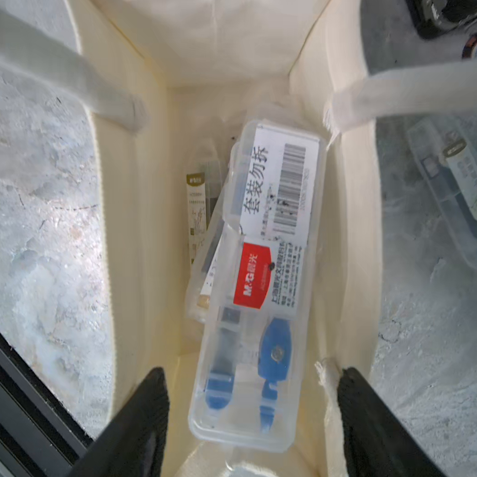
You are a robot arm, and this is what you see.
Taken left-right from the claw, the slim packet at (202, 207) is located 0.03 m left.
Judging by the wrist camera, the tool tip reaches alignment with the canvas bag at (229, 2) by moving up.
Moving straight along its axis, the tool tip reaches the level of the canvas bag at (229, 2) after 0.10 m.
